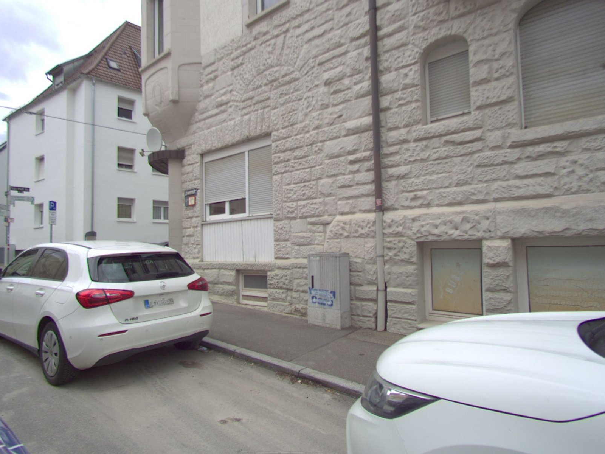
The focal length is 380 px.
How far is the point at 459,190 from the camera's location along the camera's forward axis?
196 inches

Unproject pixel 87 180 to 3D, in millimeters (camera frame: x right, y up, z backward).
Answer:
(-11155, 2331, -19019)

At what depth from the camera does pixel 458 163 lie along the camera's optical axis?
5.00m

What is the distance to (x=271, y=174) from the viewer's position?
23.6 feet

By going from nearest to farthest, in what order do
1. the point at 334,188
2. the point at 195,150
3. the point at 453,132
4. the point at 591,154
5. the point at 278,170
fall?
1. the point at 591,154
2. the point at 453,132
3. the point at 334,188
4. the point at 278,170
5. the point at 195,150

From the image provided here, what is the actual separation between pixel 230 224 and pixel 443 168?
436 centimetres

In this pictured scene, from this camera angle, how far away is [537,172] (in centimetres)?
449

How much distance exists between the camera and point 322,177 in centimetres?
633

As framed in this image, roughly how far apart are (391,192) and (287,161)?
6.98 ft

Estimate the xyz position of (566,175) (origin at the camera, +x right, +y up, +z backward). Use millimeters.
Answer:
(2916, 549, -4318)

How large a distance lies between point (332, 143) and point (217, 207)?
369cm

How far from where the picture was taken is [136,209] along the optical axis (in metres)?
20.8

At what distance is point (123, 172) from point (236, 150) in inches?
611

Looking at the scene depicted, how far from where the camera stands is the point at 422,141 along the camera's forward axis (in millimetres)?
5295

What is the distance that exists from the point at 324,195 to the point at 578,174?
10.9 feet

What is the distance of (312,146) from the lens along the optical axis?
646 cm

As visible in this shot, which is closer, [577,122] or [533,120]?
[577,122]

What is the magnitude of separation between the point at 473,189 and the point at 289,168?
3.12 metres

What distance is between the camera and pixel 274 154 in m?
7.00

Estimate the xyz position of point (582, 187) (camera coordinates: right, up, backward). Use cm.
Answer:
(301, 42, -421)

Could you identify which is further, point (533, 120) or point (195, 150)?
point (195, 150)

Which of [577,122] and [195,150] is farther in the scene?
[195,150]

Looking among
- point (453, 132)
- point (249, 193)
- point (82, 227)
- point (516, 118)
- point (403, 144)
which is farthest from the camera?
point (82, 227)
